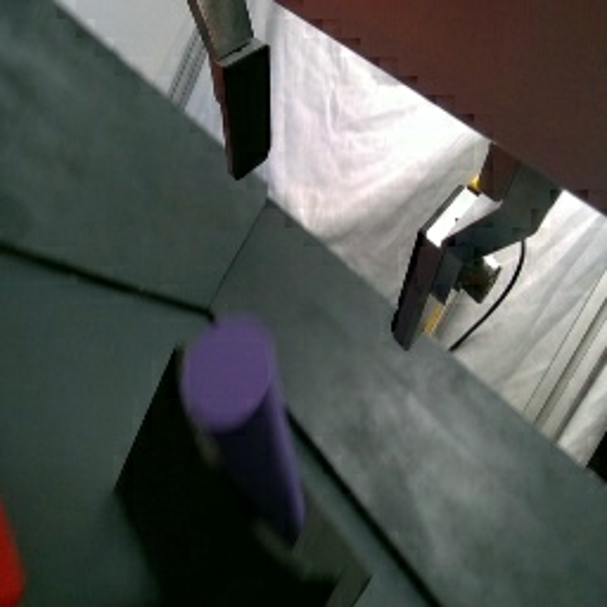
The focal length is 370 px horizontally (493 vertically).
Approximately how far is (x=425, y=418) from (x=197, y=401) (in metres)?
0.349

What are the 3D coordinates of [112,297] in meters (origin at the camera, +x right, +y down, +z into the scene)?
(-0.189, -0.007, 0.380)

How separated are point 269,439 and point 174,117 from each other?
44.1cm

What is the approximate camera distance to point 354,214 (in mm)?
649

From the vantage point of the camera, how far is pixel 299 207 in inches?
27.48

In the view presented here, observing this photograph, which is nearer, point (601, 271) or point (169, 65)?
point (601, 271)

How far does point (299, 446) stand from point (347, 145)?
0.459m

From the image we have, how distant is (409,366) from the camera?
45.6cm

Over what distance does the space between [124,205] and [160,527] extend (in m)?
0.305

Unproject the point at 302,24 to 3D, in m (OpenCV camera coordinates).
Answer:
(0.013, -0.455, 0.794)

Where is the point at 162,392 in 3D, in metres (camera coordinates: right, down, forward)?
(-0.073, 0.035, 0.202)

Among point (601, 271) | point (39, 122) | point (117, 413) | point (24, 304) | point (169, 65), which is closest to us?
point (117, 413)

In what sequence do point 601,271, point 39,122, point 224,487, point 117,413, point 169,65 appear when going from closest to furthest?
point 224,487
point 117,413
point 39,122
point 601,271
point 169,65

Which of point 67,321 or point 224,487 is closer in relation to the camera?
point 224,487

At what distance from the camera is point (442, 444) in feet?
1.310

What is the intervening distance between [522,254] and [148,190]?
48.2cm

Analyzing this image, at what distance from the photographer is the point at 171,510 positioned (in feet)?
0.615

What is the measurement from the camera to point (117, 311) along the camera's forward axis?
0.366 meters

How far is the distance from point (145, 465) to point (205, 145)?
1.352 feet

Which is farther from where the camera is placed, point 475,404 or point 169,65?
point 169,65

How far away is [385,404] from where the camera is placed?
0.425 meters

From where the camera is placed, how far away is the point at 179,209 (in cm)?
47.8

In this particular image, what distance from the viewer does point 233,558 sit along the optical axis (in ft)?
0.540
